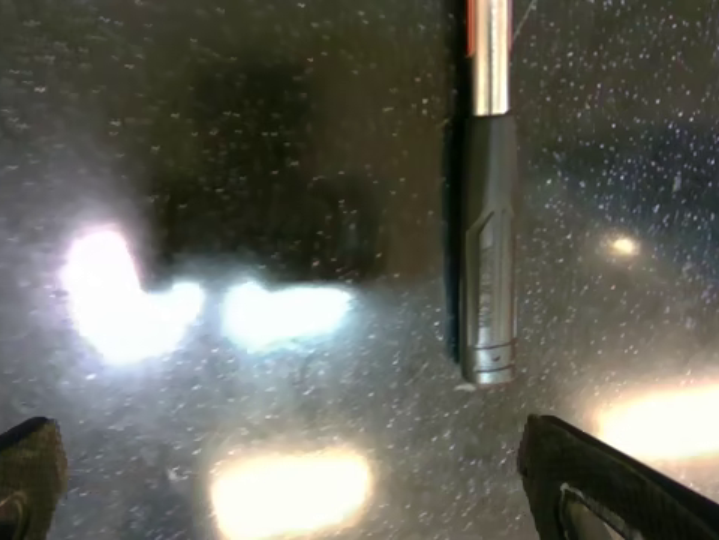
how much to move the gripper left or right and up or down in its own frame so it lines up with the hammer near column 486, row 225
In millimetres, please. You'd move 51 mm right and 23 mm up.
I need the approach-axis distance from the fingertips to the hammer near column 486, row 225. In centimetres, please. Approximately 5.0 cm.
